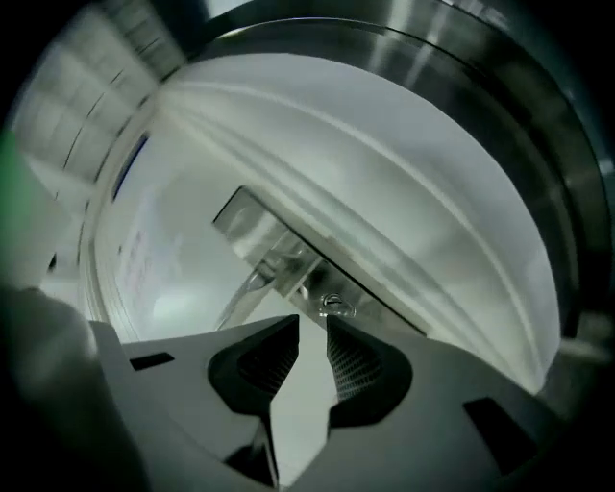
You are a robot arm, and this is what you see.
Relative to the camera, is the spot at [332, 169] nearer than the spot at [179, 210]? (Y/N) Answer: Y
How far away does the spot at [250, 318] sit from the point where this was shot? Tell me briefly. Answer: Roughly 176 millimeters from the viewpoint.
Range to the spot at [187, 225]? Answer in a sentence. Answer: I'd say 195 millimeters.
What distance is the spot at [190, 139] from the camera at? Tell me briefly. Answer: Roughly 211 millimeters.
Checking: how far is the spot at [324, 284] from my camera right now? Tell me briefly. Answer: Depth: 163 millimeters.
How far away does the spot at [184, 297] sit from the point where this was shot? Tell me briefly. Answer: Looks like 187 millimeters.
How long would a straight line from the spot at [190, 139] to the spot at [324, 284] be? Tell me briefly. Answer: Around 378 millimeters.
